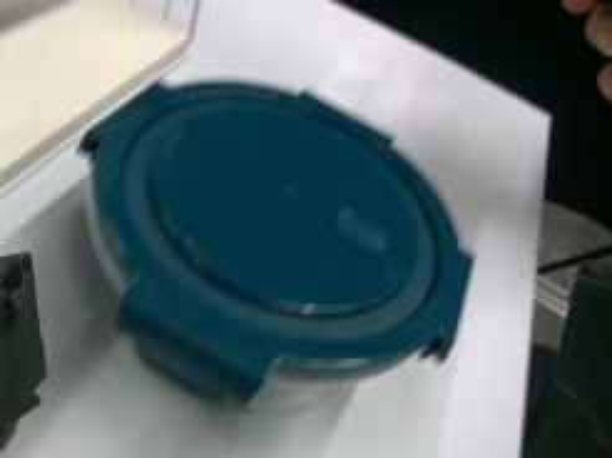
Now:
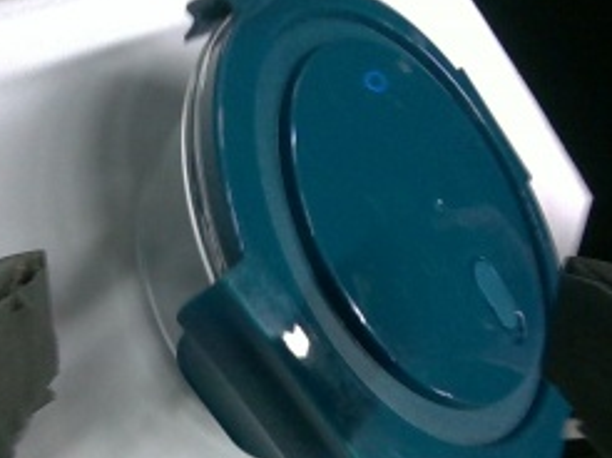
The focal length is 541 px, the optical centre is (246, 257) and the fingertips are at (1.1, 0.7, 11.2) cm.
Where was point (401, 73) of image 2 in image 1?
[243, 117]
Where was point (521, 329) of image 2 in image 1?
[392, 249]
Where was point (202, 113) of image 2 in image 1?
[98, 204]
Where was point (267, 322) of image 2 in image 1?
[159, 308]
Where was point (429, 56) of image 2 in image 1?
[266, 97]
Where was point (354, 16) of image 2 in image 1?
[193, 101]
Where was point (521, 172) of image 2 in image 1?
[379, 137]
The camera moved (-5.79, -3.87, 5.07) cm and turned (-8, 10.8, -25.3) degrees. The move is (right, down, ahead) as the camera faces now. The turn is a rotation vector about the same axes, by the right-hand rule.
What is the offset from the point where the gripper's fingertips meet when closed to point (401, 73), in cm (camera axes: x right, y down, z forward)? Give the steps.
Same point in image 1: (243, 117)
Lens distortion: small
Without the rotation = (243, 117) rotated by (8, -10.8, 25.3) degrees = (222, 24)
Shift in x = 222 − 401 = -179 px
Pixels from centre = 222 − 246 = -24 px
Depth = (focal length × move right − pixels from centre × move ahead) / shift = (541 × (-5.79) − (-24) × 5.07) / (-179) = (-3132.39 − (-121.68)) / (-179) = -3010.71 / (-179) = 16.8 cm
Right of the camera = (x − centre x) × depth / focal length = (401 − 246) × 16.8 / 541 = 4.8 cm
Down from the camera = (y − centre y) × depth / focal length = (73 − 257) × 16.8 / 541 = -5.7 cm
From the fingertips = (right, down, depth) − fingertips = (4.8, -5.7, 16.8) − (1.1, 0.7, 11.2) = (3.7, -6.4, 5.6) cm
If I closed now, would that point be between the fingertips? no
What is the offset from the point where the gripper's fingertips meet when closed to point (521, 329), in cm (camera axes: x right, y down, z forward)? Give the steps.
Same point in image 1: (392, 249)
Lens distortion: small
Without the rotation = (392, 249) rotated by (8, -10.8, 25.3) degrees = (296, 216)
Shift in x = 296 − 521 = -225 px
Pixels from centre = 296 − 246 = 50 px
Depth = (focal length × move right − pixels from centre × move ahead) / shift = (541 × (-5.79) − 50 × 5.07) / (-225) = (-3132.39 − 253.5) / (-225) = -3385.89 / (-225) = 15.0 cm
Right of the camera = (x − centre x) × depth / focal length = (521 − 246) × 15.0 / 541 = 7.6 cm
Down from the camera = (y − centre y) × depth / focal length = (329 − 257) × 15.0 / 541 = 2.0 cm
From the fingertips = (right, down, depth) − fingertips = (7.6, 2.0, 15.0) − (1.1, 0.7, 11.2) = (6.5, 1.3, 3.8) cm
If I closed now, would that point be between the fingertips? no
